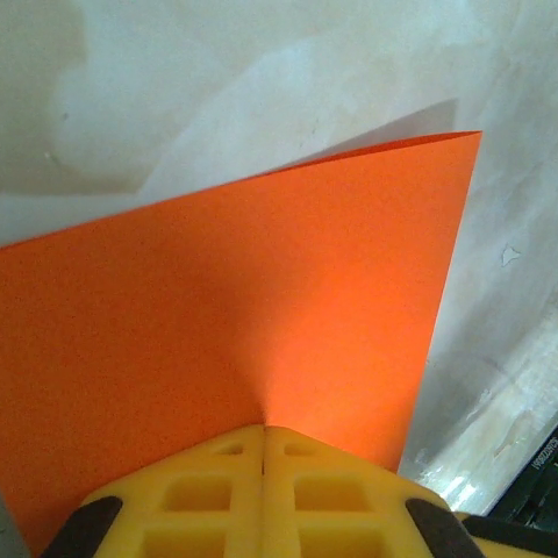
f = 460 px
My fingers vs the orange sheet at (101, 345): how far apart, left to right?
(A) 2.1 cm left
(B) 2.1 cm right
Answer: (A)
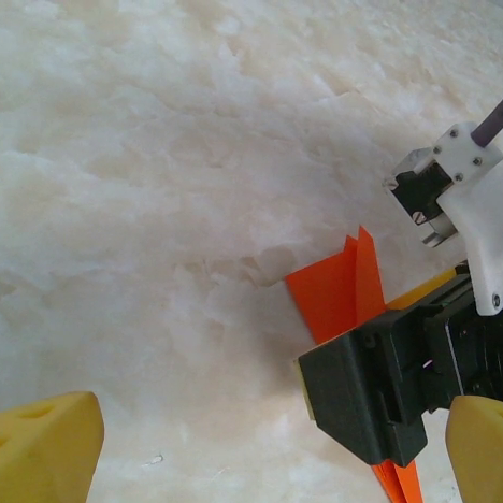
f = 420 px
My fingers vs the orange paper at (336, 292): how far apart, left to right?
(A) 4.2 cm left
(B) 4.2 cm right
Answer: (B)
